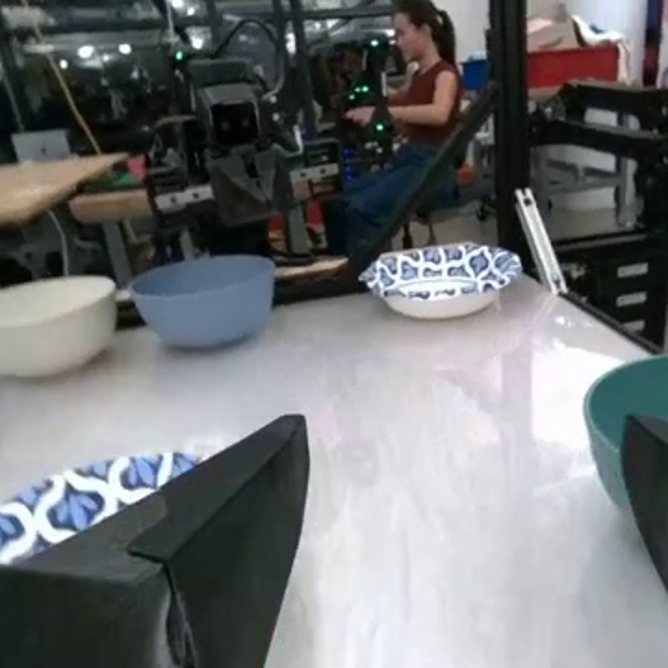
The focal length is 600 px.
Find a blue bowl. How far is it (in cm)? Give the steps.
Position in the image: (203, 297)
Edges: (140, 310), (271, 294)
Span in pixels = √((271 - 140)² + (310 - 294)²) = 132 px
True span ≈ 13.2 cm
Depth = focal length × true span / span in pixels = 600 × 13.2 / 132 = 60.0 cm
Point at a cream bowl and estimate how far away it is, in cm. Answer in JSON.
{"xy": [34, 327], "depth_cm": 58.0}
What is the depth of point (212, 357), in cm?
63.9
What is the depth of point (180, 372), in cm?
60.4
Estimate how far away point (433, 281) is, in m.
0.733
